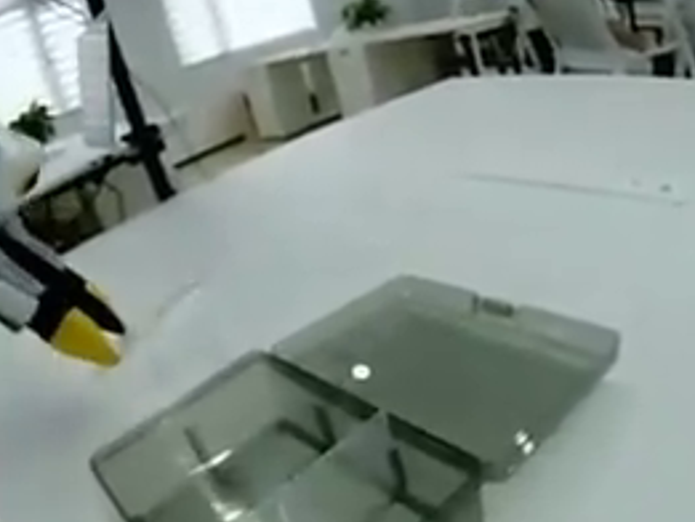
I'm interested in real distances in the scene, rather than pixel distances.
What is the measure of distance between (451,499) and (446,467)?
1.22 inches

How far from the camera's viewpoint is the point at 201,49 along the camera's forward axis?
4784 millimetres

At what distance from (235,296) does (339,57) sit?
368.6 centimetres

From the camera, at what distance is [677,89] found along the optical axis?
0.841 meters

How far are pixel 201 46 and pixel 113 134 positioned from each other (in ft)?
14.360

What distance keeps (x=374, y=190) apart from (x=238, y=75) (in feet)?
15.699

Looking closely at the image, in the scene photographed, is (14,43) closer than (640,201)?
No

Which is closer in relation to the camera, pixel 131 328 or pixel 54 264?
pixel 54 264

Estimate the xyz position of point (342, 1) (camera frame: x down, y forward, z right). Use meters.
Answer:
(-2.729, 5.475, -0.049)

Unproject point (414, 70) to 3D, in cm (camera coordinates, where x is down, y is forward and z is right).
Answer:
(-139.4, 393.6, 48.3)

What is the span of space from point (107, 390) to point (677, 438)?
0.391 m

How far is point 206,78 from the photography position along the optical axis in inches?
191.33

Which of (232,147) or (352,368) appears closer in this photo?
(352,368)

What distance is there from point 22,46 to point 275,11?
2.403 m

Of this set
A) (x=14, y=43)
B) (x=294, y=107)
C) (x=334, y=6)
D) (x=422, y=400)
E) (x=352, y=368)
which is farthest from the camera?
(x=334, y=6)

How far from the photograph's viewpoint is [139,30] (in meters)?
4.445

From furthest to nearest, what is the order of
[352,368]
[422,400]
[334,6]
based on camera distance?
1. [334,6]
2. [352,368]
3. [422,400]

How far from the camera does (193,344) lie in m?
0.438

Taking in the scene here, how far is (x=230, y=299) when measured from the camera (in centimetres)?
49.6

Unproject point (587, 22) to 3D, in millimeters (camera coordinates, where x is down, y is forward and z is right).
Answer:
(-911, 1852, 892)

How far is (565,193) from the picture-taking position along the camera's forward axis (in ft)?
1.728

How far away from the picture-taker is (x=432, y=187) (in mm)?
629

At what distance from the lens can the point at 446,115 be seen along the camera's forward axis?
955mm
